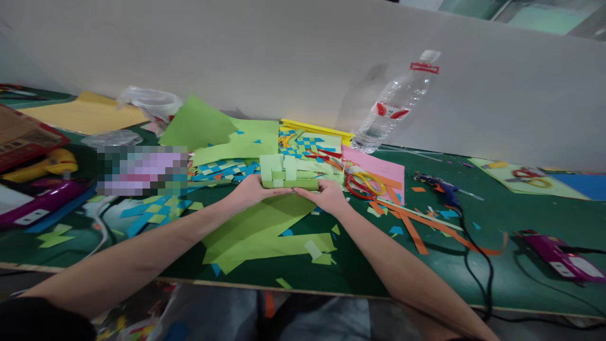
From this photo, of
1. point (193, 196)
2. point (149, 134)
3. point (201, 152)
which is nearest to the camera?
point (193, 196)

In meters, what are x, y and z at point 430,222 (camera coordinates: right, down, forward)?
(0.289, 0.157, 0.345)

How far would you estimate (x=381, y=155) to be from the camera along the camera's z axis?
52.9cm

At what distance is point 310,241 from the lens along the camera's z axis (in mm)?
270

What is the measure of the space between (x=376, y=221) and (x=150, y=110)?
0.622 metres

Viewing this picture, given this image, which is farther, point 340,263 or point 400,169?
point 400,169

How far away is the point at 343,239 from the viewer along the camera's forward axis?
0.931 ft

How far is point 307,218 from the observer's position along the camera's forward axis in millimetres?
306

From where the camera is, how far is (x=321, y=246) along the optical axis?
0.266m

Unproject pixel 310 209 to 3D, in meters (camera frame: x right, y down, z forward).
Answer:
(0.010, 0.109, 0.323)

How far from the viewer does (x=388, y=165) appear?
49.1cm

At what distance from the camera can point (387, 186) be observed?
1.353ft

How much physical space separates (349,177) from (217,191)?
1.075ft

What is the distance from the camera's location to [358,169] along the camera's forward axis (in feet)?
1.454

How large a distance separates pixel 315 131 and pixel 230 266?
50.6cm

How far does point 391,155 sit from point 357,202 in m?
0.313

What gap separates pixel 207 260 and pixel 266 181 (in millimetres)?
179

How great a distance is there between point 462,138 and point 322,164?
2.070 ft

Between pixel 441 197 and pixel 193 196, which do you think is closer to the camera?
pixel 193 196

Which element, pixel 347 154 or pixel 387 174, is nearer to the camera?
pixel 387 174

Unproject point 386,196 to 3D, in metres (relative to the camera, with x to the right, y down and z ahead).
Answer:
(0.209, 0.085, 0.384)

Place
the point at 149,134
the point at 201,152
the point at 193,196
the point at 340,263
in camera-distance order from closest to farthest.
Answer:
the point at 340,263, the point at 193,196, the point at 201,152, the point at 149,134

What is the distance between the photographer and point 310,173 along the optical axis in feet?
0.971
